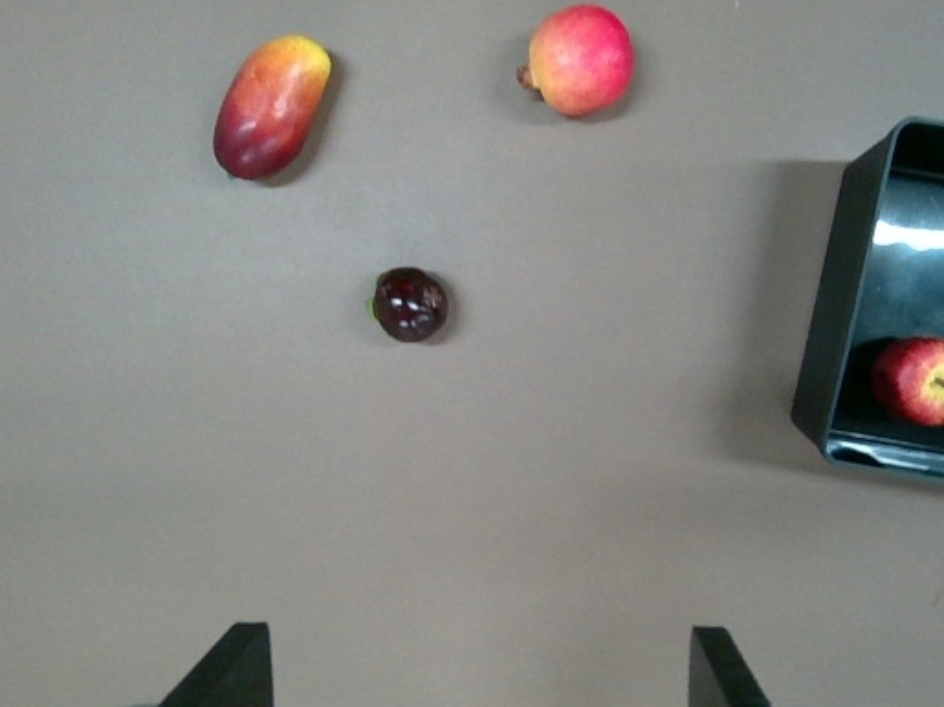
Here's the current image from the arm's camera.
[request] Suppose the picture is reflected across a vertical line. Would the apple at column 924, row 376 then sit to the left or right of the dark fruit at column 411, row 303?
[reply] Left.
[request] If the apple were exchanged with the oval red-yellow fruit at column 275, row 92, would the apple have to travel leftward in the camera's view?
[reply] Yes.
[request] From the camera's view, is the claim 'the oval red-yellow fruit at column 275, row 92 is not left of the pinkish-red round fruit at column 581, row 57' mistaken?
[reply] Yes.
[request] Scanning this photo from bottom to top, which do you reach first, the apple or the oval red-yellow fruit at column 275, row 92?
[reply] The apple.
